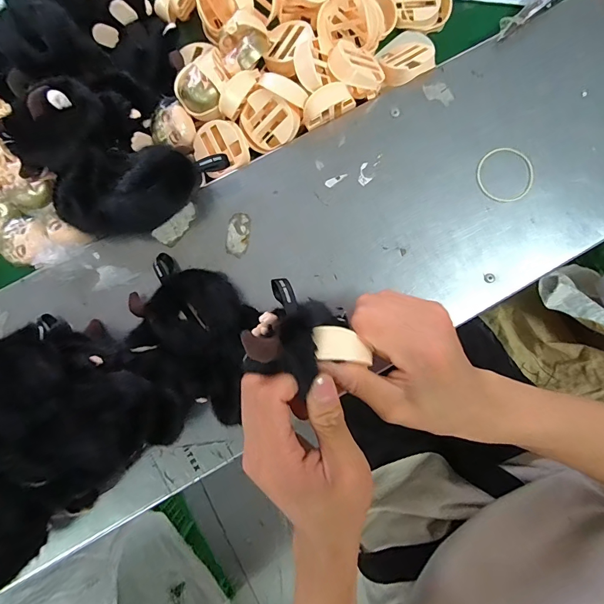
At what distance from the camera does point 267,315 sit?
0.271m

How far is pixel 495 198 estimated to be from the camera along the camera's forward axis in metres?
0.358

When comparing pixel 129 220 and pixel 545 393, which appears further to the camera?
pixel 129 220

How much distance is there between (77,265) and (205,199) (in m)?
0.134

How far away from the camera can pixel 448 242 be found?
0.358 m

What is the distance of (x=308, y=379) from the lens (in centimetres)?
23.8

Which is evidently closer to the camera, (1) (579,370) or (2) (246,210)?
(2) (246,210)

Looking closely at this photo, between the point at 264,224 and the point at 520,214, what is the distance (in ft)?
0.822

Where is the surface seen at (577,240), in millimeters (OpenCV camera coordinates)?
(264, -60, 348)

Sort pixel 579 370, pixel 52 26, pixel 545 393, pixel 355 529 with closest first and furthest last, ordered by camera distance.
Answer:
1. pixel 355 529
2. pixel 545 393
3. pixel 52 26
4. pixel 579 370

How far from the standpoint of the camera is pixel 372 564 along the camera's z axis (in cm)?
46.4

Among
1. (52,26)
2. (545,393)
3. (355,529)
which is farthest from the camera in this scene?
(52,26)

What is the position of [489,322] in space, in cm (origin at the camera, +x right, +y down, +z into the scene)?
(37.0, 3.8, 73.7)

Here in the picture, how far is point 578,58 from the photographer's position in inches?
14.23

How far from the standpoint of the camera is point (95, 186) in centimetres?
34.9

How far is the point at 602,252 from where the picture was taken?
0.720 meters

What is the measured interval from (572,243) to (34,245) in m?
0.522

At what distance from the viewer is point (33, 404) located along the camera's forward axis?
260mm

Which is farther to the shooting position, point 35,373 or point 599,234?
point 599,234

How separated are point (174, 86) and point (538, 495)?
0.564 meters

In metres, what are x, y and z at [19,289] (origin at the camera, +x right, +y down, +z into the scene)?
(-0.263, -0.014, 0.368)

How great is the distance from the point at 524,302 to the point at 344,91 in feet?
1.867

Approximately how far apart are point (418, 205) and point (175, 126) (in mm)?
255
